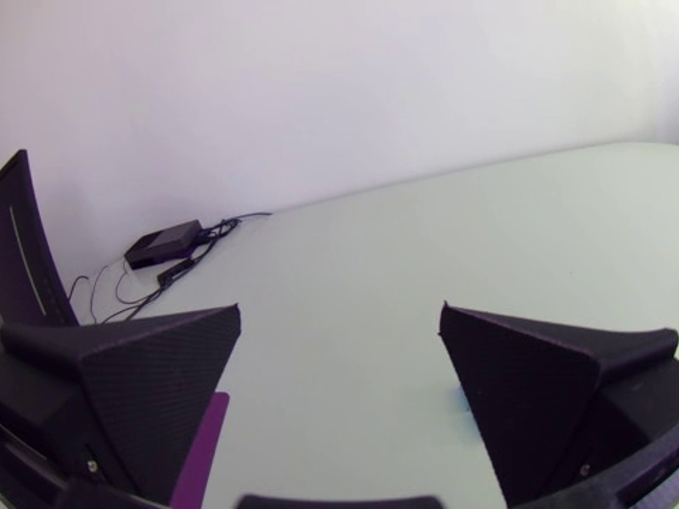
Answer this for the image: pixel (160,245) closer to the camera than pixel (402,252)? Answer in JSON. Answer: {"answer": false}
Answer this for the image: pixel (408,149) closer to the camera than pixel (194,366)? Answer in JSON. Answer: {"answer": false}
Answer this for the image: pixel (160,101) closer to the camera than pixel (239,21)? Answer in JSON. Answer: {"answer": false}
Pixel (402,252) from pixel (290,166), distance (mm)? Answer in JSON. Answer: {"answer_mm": 404}
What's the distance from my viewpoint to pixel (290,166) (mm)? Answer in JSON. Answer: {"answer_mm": 785}
